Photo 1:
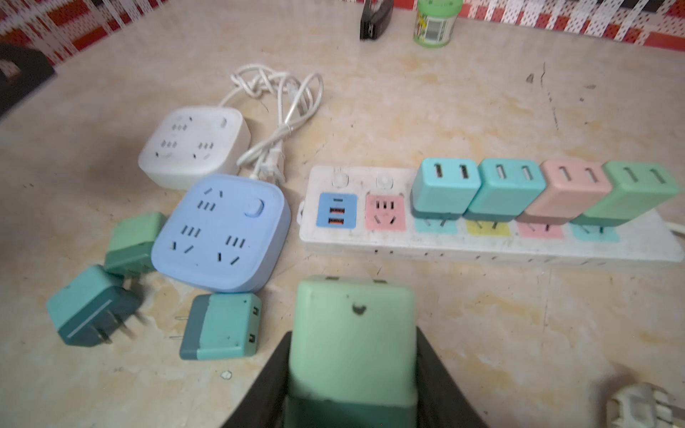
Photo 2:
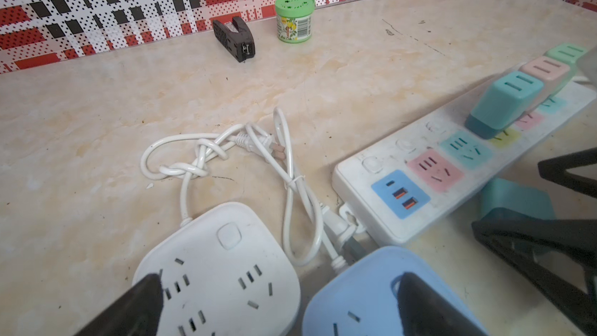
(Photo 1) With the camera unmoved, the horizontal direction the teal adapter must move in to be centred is right.
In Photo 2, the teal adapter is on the right.
